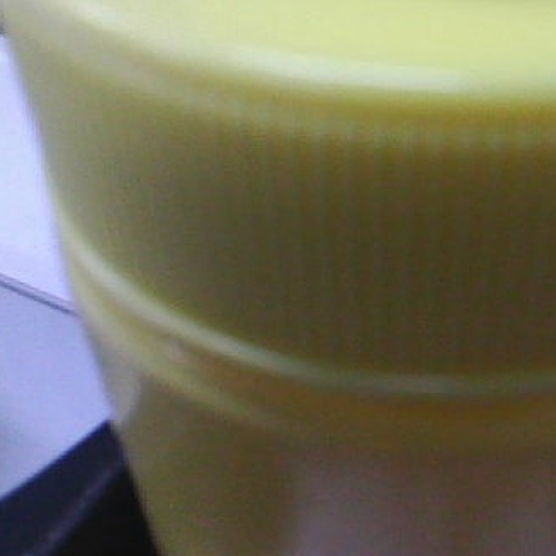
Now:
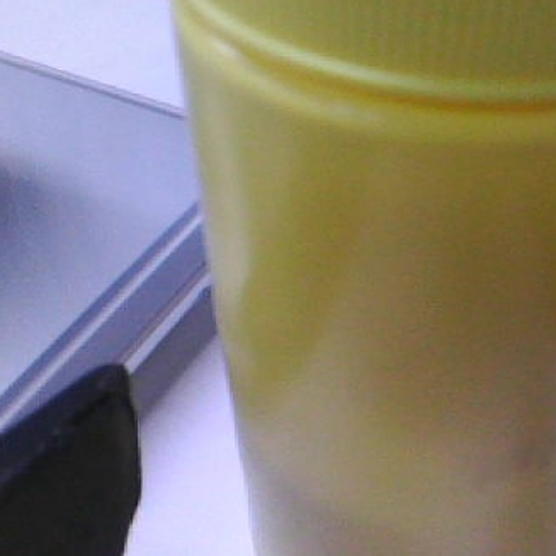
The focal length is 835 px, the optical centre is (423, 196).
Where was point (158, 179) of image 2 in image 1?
[72, 397]
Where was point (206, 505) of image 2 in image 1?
out of view
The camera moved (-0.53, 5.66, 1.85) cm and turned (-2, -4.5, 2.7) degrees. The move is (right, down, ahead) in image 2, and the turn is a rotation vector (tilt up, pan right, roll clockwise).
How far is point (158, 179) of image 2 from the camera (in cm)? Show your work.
Same point in image 1: (72, 397)
Lens distortion: small
Without the rotation = (72, 397) rotated by (2, 4.5, -2.7) degrees = (158, 375)
Disparity in y = 375 - 179 = 196 px
Pixels from centre = 375 - 196 = 179 px
Depth = (focal length * move down - pixels from centre * move ahead) / disparity = (835 * 5.66 - 179 * 1.85) / 196 = (4726.1 - 331.15) / 196 = 4394.95 / 196 = 22.4 cm
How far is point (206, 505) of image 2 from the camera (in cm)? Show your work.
Same point in image 1: out of view, so can't triangulate
Depth ≈ 19.3 cm
